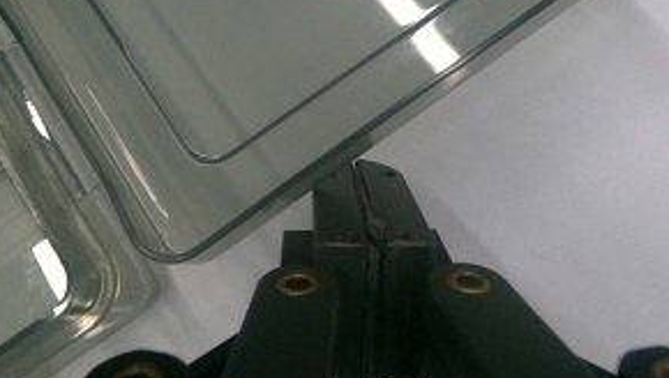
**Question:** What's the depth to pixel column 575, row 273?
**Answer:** 150 millimeters.

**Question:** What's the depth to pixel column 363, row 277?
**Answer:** 79 millimeters.

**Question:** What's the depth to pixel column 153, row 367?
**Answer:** 60 millimeters.

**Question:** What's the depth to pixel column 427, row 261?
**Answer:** 78 millimeters.

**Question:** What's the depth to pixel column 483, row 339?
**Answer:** 62 millimeters.

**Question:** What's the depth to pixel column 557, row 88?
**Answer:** 161 millimeters.

